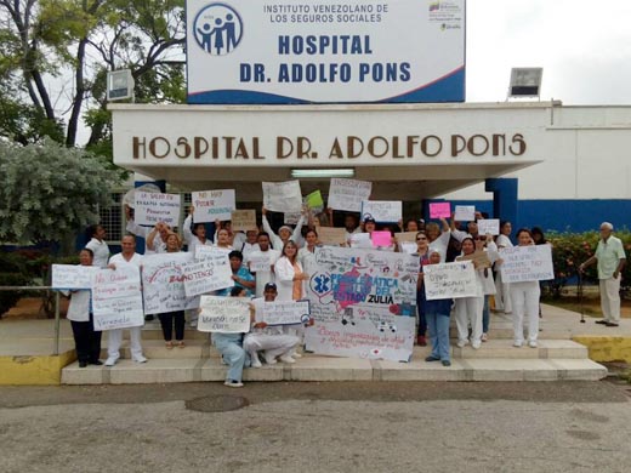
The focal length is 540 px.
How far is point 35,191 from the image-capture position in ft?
29.7

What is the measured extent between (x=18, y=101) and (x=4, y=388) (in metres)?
10.7

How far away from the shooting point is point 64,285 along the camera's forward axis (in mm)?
6632

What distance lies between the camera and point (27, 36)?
552 inches

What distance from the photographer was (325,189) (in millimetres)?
12511

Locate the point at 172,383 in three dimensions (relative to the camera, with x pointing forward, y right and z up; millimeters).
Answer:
(6730, -1793, -1854)

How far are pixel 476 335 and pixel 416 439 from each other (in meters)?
2.93

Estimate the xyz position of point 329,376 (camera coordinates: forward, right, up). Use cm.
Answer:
(683, 18, -178)

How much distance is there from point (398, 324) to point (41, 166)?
6.55 meters

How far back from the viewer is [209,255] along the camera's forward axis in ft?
23.2

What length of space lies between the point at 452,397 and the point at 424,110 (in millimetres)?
4130

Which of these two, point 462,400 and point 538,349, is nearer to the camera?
point 462,400

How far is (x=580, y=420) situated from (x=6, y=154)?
376 inches

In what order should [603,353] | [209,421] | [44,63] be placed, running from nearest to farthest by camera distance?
[209,421]
[603,353]
[44,63]

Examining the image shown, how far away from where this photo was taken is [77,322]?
677cm

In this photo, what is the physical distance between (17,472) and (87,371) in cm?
255

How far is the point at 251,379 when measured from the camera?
266 inches

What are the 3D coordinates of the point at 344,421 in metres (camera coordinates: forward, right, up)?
(5.38, 0.29, -1.86)

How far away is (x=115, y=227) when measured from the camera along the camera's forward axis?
16.6m

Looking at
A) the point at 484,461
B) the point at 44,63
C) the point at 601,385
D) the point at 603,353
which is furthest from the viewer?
the point at 44,63

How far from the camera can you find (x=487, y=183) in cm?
1032

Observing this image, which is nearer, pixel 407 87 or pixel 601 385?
pixel 601 385

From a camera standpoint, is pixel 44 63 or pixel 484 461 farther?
pixel 44 63
